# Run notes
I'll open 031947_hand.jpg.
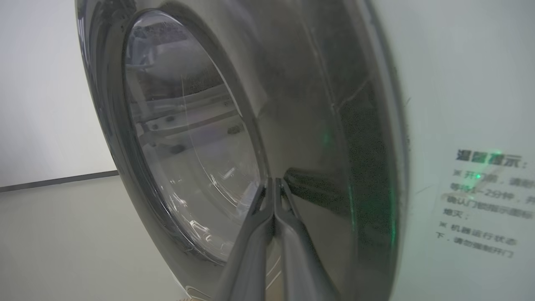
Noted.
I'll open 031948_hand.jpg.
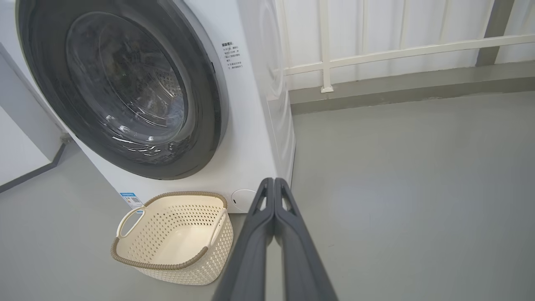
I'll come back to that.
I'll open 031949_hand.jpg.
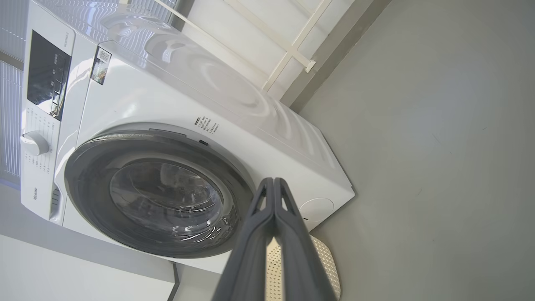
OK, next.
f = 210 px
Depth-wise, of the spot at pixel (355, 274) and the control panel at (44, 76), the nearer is the control panel at (44, 76).
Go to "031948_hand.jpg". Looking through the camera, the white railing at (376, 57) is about 108.5 cm away.
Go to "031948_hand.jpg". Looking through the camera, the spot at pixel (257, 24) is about 43.8 cm away.
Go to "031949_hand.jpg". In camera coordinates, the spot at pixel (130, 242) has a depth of 57.8 cm.
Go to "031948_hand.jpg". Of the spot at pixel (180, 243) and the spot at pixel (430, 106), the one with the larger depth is the spot at pixel (430, 106).
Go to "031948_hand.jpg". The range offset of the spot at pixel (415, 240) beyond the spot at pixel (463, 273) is 8.4 cm.
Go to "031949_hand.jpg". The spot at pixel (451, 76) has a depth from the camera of 51.6 cm.
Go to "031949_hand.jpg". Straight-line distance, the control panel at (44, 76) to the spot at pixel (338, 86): 104.5 cm.
